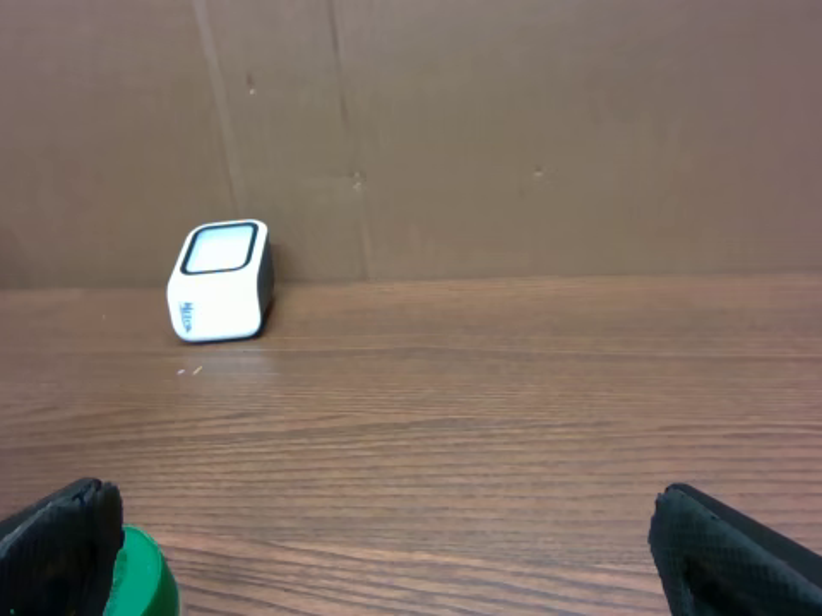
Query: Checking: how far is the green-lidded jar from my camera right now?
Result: 8.0 inches
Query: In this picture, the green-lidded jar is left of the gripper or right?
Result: left
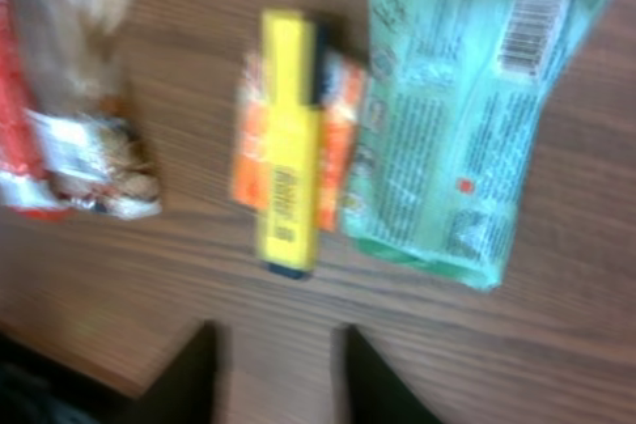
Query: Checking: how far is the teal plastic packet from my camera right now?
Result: 5.8 inches
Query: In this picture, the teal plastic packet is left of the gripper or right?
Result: right
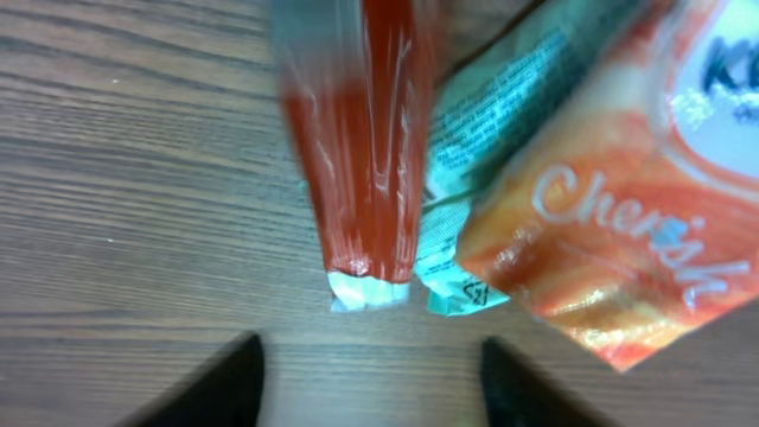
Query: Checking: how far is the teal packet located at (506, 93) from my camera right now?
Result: 3.6 inches
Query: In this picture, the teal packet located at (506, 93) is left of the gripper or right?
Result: right
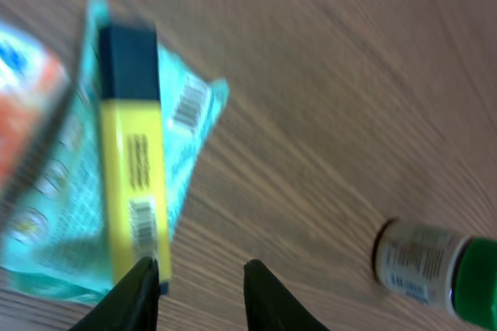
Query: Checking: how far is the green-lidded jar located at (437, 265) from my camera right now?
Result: 9.0 inches
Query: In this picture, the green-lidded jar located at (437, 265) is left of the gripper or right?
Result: right
